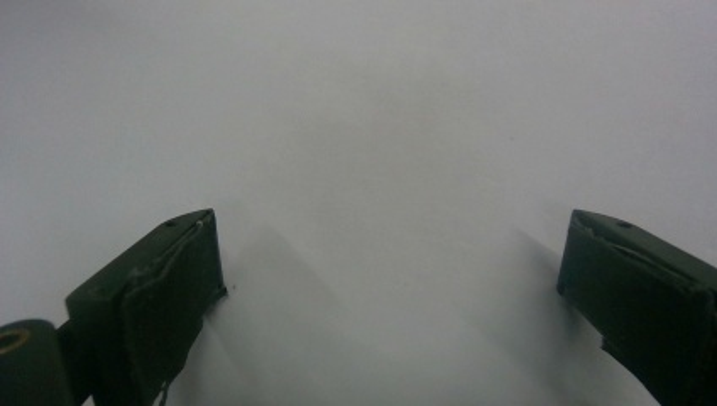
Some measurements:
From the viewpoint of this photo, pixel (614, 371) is 3.7 inches away.
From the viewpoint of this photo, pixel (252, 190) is 5.0 inches away.
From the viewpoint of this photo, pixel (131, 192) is 5.0 inches away.
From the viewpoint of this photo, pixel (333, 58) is 6.0 inches away.
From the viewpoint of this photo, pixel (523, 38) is 6.2 inches away.
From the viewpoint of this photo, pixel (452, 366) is 4.2 inches away.
